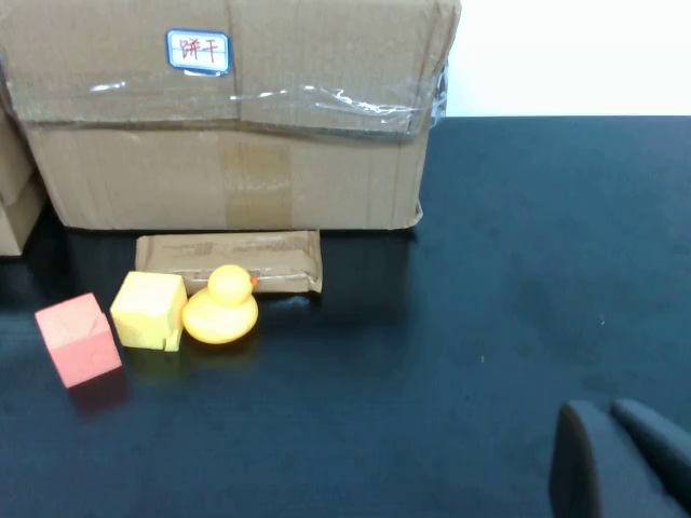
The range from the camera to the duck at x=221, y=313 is 43.0cm.
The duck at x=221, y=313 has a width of 5.5cm.
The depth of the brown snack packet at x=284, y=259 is 46.7cm.
